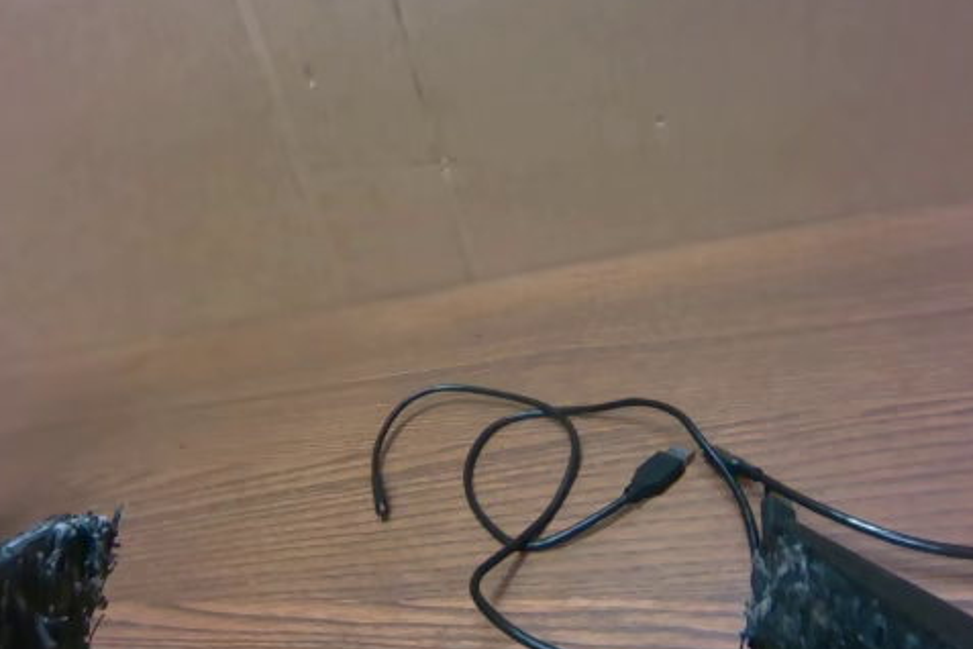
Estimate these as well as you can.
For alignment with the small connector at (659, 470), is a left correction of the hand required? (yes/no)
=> No
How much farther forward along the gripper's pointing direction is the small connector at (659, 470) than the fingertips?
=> The approach-axis offset between the TCP and the small connector at (659, 470) is 0.208 metres.
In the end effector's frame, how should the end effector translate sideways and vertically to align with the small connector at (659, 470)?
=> The sideways and vertical offset from the gripper's axis to the small connector at (659, 470) is 0.117 metres right and 0.150 metres down.
